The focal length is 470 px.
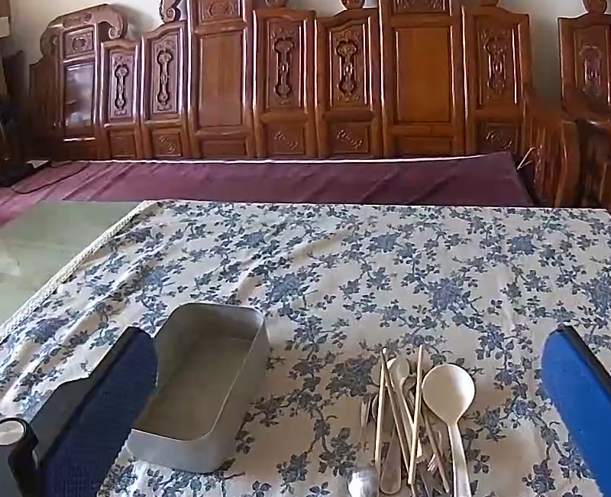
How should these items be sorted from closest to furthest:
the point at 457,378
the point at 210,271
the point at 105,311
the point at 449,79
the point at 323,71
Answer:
the point at 457,378 < the point at 105,311 < the point at 210,271 < the point at 449,79 < the point at 323,71

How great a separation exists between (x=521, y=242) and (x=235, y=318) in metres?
0.48

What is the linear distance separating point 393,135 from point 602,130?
707 mm

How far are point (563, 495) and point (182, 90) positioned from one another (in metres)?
1.69

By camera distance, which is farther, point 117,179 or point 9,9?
point 9,9

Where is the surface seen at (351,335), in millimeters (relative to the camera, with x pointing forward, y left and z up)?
(584, -57, -109)

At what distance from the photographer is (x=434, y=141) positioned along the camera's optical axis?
143.0 centimetres

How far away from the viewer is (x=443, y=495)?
1.177ft

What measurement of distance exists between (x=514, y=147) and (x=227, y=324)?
1157 millimetres

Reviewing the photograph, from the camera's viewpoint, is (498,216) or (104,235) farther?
(104,235)

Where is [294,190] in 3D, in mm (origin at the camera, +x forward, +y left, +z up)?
(1308, 31, 162)

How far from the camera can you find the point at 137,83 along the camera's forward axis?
1.70 meters

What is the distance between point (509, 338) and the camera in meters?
0.53

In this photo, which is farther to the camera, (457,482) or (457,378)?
(457,378)

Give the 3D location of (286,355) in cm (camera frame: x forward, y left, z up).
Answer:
(56.3, 2.5, -13.0)

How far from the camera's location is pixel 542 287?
61.3 centimetres

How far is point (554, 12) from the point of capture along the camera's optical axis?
1228mm

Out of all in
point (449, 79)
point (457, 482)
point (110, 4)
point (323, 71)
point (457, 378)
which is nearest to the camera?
point (457, 482)

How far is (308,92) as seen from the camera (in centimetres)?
151.0

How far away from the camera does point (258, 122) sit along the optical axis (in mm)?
1587

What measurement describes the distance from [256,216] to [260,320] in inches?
15.56

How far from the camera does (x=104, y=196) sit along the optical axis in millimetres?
1426

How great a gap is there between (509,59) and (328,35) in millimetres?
595
